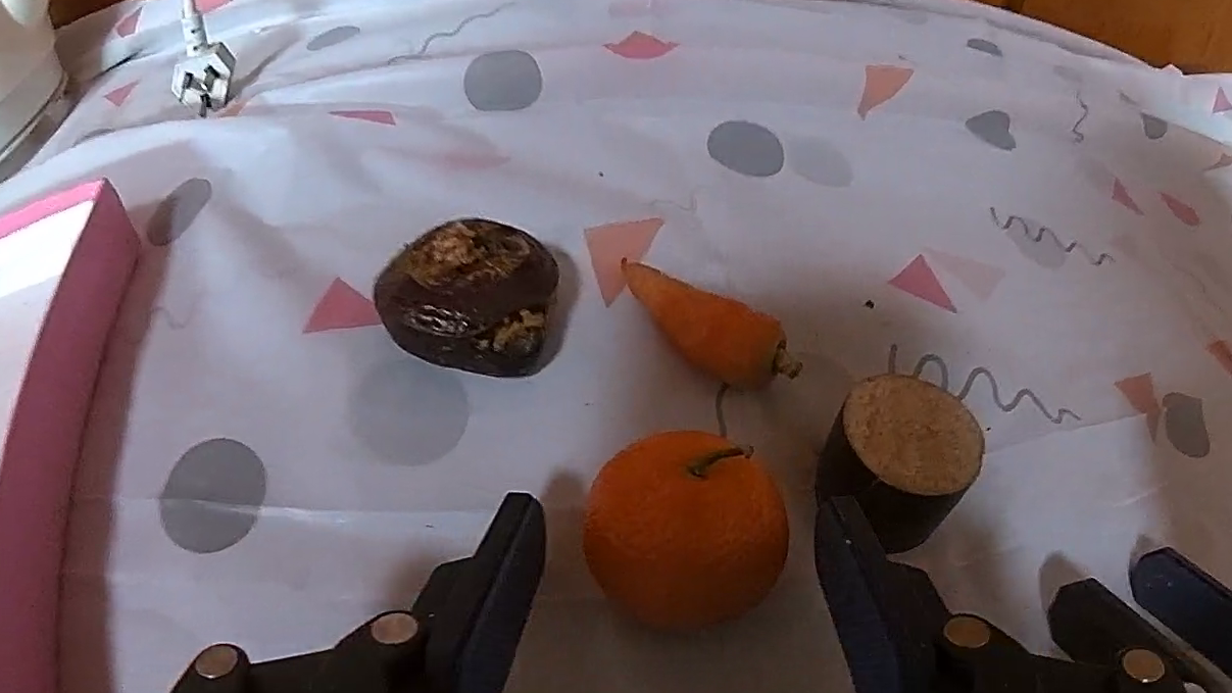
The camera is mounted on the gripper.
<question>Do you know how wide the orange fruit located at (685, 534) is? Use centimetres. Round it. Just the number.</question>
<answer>4</answer>
